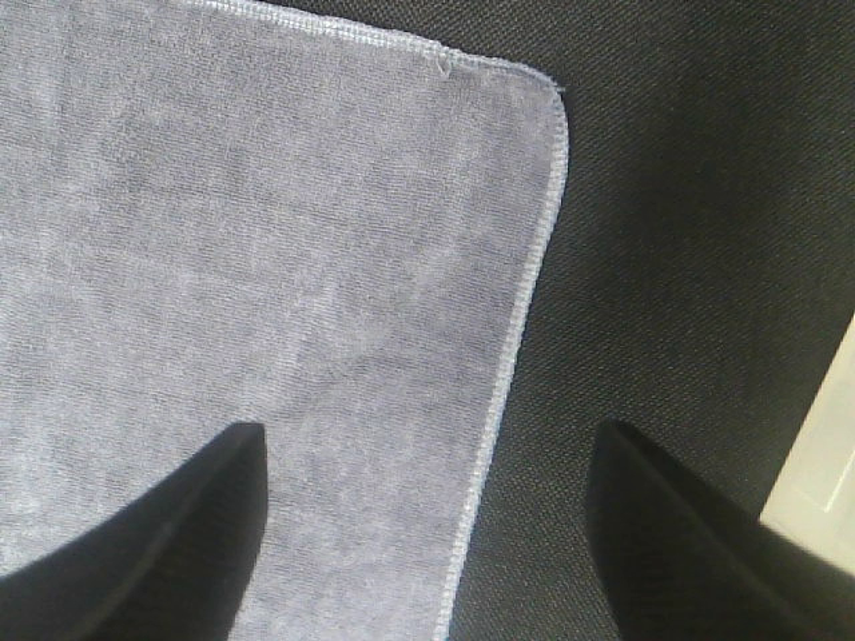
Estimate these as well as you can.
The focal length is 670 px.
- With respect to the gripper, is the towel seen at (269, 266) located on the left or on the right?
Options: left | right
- left
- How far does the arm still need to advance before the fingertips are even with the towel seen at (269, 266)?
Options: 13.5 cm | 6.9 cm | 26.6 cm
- 13.5 cm
